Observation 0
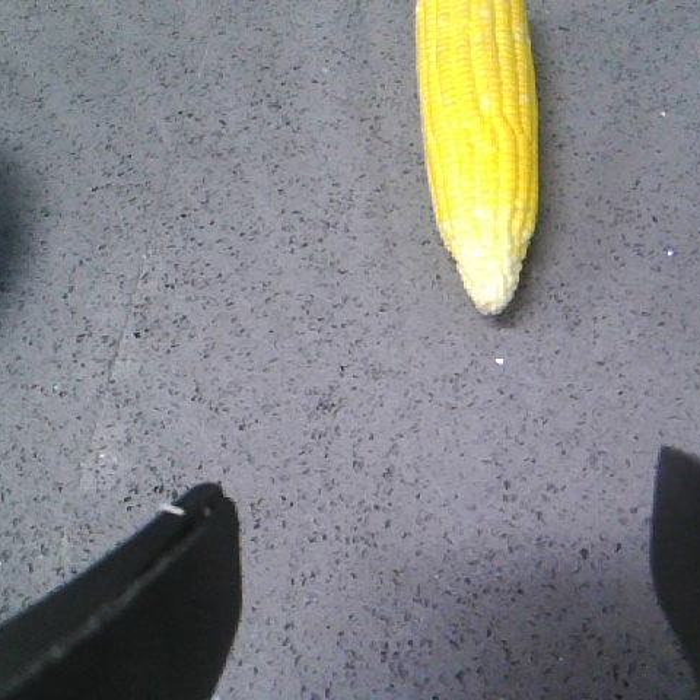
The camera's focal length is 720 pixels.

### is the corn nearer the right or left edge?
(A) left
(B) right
B

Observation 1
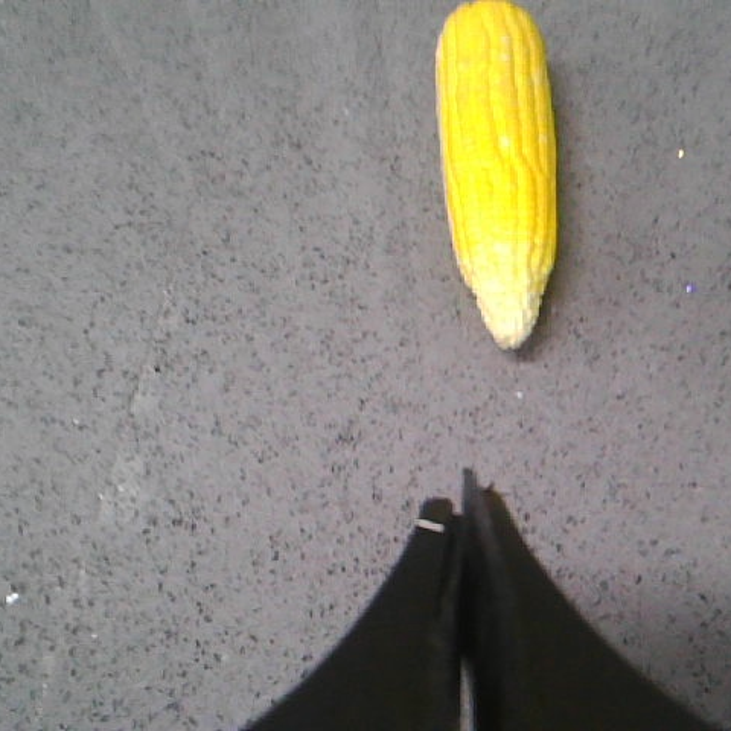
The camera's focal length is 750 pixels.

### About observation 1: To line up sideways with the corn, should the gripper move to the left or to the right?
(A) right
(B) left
A

